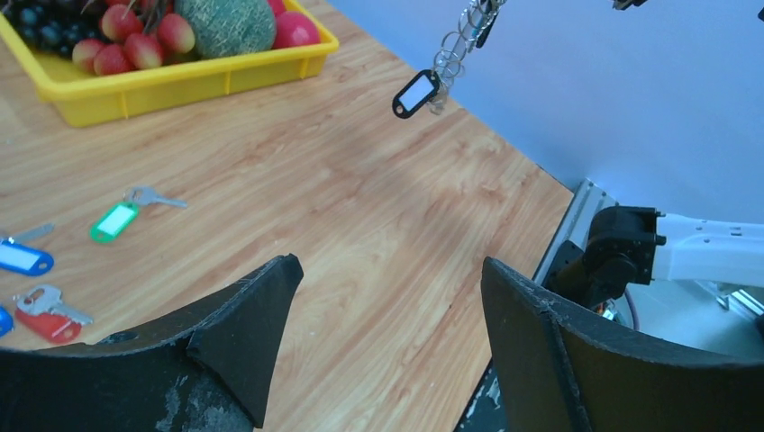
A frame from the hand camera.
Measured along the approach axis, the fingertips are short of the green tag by 5.7 in.
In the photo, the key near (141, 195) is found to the left of the gripper.
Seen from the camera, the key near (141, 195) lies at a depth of 15.2 in.
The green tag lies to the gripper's left.
